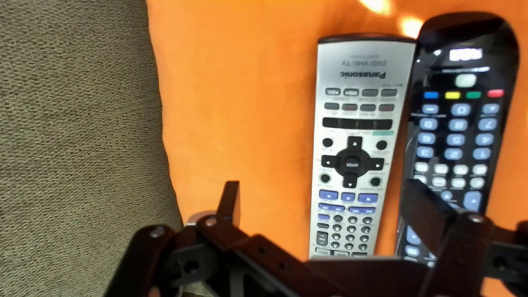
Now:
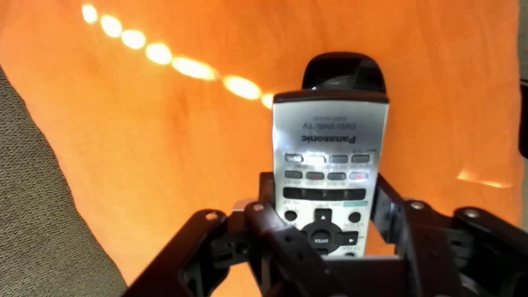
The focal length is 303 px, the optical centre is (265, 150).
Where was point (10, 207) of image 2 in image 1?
[90, 125]
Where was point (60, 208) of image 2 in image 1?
[130, 142]
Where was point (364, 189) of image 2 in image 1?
moved
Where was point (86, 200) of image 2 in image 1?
[181, 128]
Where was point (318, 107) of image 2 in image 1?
moved
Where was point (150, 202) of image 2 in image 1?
[257, 141]
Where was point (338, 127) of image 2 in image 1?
moved
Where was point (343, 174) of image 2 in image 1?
moved
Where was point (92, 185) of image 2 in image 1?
[196, 111]
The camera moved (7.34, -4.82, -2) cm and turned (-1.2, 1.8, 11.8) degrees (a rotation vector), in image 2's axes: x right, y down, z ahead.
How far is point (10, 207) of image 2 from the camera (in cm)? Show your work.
Same point in image 1: (90, 125)
Lens distortion: small
Without the rotation = (90, 125) rotated by (1.2, -1.8, -11.8) degrees = (75, 156)
Disparity in x = 75 − 10 = 65 px
Pixels from centre = 75 − 265 = -190 px
Depth = (focal length × move right − pixels from centre × move ahead) ÷ disparity = (303 × 7.34 − (-190) × (-2)) ÷ 65 = (2224.02 − 380) ÷ 65 = 1844.02 ÷ 65 = 28.4 cm
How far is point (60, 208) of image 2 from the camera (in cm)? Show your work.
Same point in image 1: (130, 142)
Lens distortion: small
Without the rotation = (130, 142) rotated by (1.2, -1.8, -11.8) degrees = (119, 165)
Disparity in x = 119 − 60 = 59 px
Pixels from centre = 119 − 265 = -146 px
Depth = (focal length × move right − pixels from centre × move ahead) ÷ disparity = (303 × 7.34 − (-146) × (-2)) ÷ 59 = (2224.02 − 292) ÷ 59 = 1932.02 ÷ 59 = 32.7 cm
